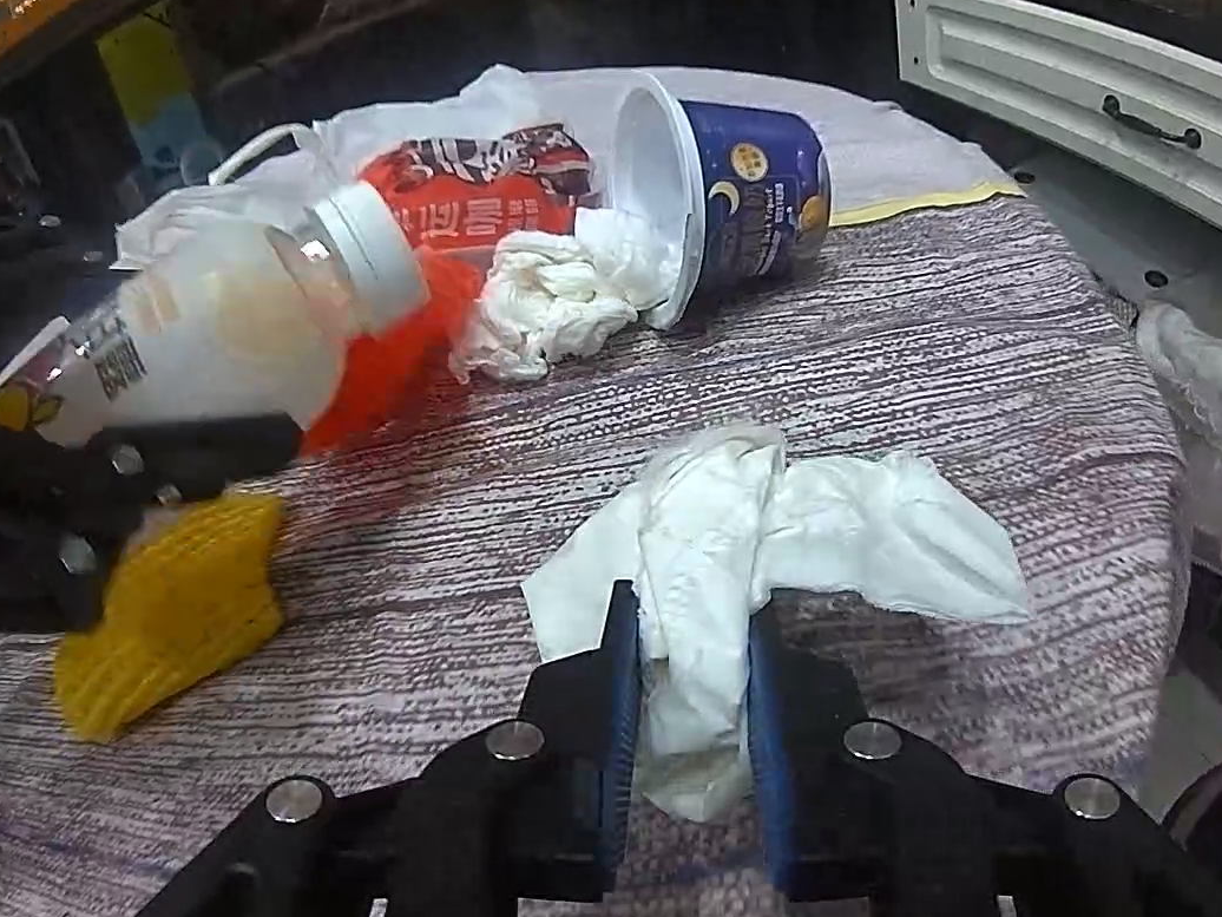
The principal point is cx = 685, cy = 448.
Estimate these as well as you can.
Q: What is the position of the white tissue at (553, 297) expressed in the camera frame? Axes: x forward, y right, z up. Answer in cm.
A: (24.3, -4.6, 4.2)
